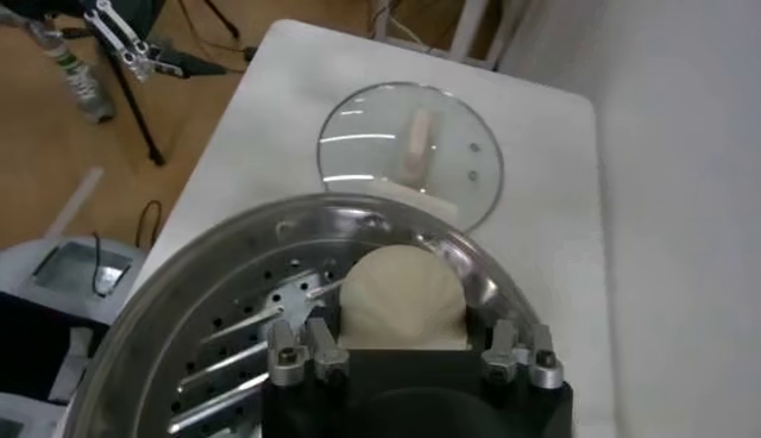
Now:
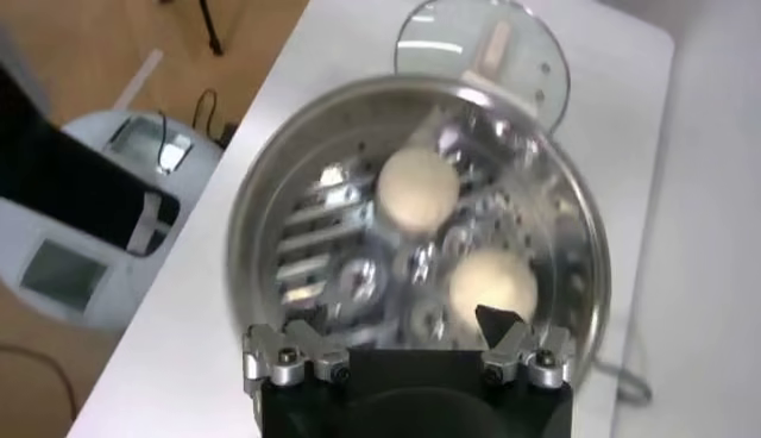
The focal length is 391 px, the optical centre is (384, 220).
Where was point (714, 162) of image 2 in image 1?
[659, 222]
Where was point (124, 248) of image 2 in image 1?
[44, 398]
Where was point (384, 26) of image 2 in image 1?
[305, 128]
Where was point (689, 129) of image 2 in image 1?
[627, 188]
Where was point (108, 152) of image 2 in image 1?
[32, 287]
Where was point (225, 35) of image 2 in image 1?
[167, 145]
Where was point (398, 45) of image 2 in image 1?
[321, 142]
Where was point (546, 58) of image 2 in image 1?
[473, 139]
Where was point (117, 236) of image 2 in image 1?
[35, 386]
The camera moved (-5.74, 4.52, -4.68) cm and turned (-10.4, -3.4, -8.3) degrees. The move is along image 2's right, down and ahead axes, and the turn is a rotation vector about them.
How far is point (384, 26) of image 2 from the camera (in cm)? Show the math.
Match in image 1: (305, 128)
Lens distortion: small
With the camera's turn undone = (305, 128) rotated by (10.4, 3.4, 8.3) degrees = (345, 41)
Disparity in x = 345 - 384 = -39 px
Pixels from centre = 345 - 384 = -39 px
Depth = (focal length * move right - pixels from centre * move ahead) / disparity = (391 * (-5.74) - (-39) * (-4.68)) / (-39) = (-2244.34 - 182.52) / (-39) = -2426.86 / (-39) = 62.2 cm
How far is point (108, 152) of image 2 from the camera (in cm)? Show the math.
Match in image 1: (32, 287)
Lens distortion: small
With the camera's turn undone = (32, 287) rotated by (10.4, 3.4, 8.3) degrees = (72, 167)
Disparity in x = 72 - 108 = -36 px
Pixels from centre = 72 - 384 = -312 px
Depth = (focal length * move right - pixels from centre * move ahead) / disparity = (391 * (-5.74) - (-312) * (-4.68)) / (-36) = (-2244.34 - 1460.16) / (-36) = -3704.5 / (-36) = 102.9 cm
